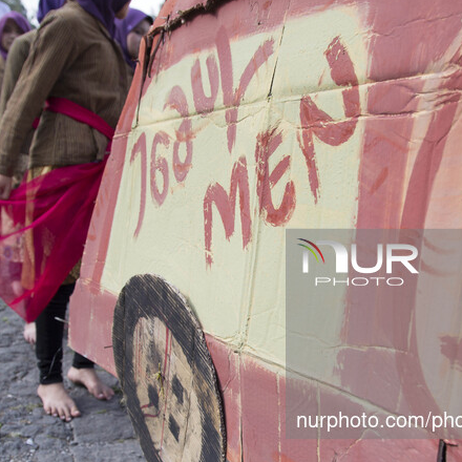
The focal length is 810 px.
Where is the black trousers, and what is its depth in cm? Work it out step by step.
Position in the image: (55, 338)
Edges: (51, 384), (60, 286)
Span in pixels = sqrt((60 - 51)^2 + (384 - 286)^2) = 98 px
True span: about 29.0 cm
Distance = focal length * true span / span in pixels = 810 * 29.0 / 98 = 239.7 cm
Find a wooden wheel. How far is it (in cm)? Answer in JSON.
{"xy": [170, 395], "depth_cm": 152.5}
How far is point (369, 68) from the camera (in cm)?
112.4
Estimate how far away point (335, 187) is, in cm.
117.2
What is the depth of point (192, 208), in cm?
145.2
